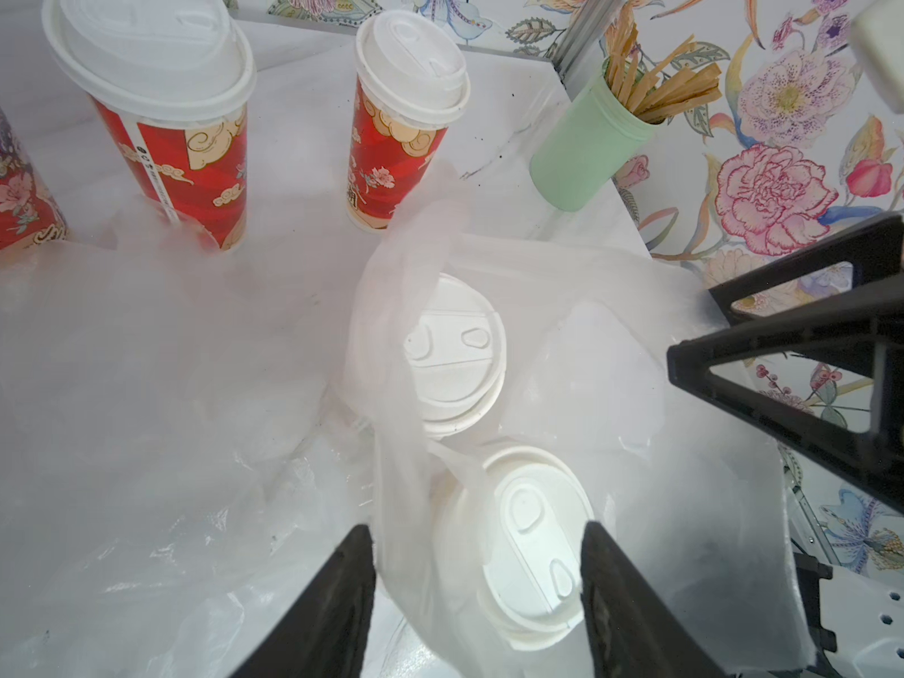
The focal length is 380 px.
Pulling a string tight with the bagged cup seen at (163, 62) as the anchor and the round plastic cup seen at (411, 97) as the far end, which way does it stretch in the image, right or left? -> Right.
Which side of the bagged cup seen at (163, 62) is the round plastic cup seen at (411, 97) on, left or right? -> Right.
